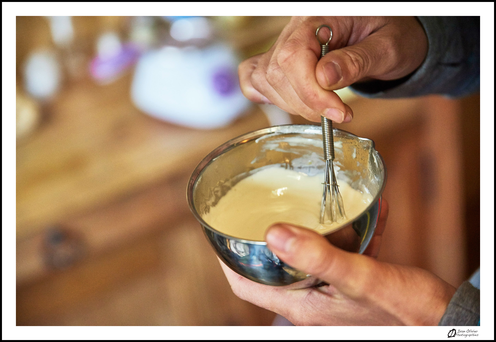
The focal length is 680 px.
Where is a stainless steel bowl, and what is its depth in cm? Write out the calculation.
Location: (291, 157)
Edges: (195, 215), (384, 165)
Size in pixels = sqrt((384 - 195)**2 + (215 - 165)**2) = 196 px
Physical size ~ 13.9 cm
Distance = focal length * physical size / size in pixels = 680 * 13.9 / 196 = 48.2 cm
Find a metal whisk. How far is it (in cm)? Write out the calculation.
Location: (330, 157)
Edges: (322, 25), (332, 221)
Size in pixels = sqrt((332 - 322)**2 + (221 - 25)**2) = 196 px
Physical size ~ 13.9 cm
Distance = focal length * physical size / size in pixels = 680 * 13.9 / 196 = 48.2 cm
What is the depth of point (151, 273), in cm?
73.7
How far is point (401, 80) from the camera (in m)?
0.57
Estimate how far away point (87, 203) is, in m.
0.65
